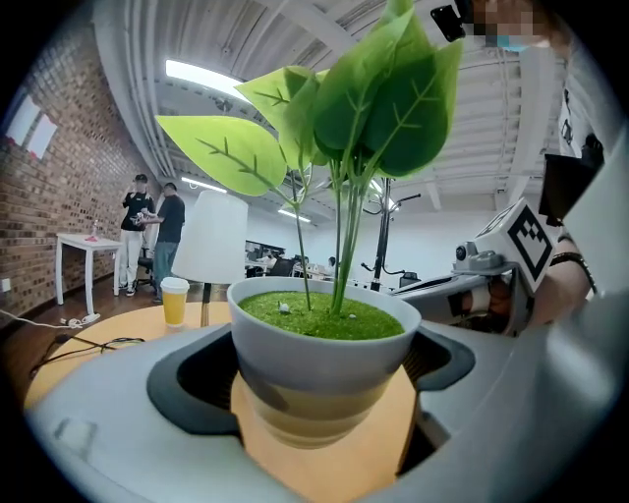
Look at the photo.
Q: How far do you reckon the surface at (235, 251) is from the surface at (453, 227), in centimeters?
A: I'd say 411.3 centimeters.
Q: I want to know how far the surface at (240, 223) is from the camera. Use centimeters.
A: That's 28.2 centimeters.
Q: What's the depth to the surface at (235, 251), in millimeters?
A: About 271 millimeters from the camera.
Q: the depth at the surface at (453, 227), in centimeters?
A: It's 272.3 centimeters away.
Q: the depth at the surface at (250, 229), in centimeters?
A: Maybe 514.8 centimeters.
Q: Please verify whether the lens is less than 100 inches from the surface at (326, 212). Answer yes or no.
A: no
